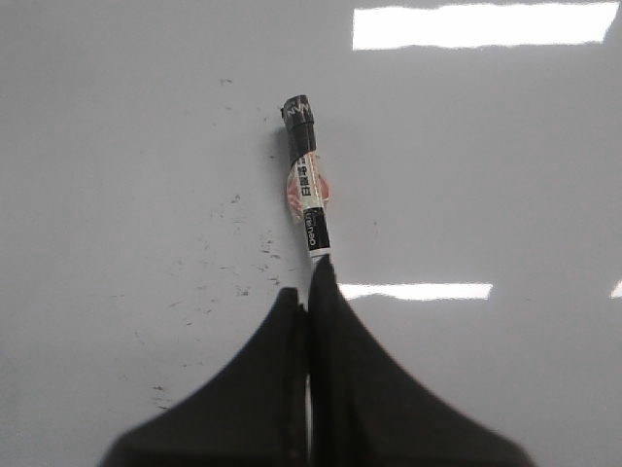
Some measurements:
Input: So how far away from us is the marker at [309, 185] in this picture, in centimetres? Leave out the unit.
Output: 28.8
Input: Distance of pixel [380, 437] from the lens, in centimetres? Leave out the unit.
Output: 6.2
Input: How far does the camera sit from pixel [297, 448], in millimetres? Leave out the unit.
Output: 67
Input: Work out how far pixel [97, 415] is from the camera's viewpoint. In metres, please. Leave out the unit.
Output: 0.312
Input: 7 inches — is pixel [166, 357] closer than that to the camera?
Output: no
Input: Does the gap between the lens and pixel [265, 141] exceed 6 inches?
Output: yes
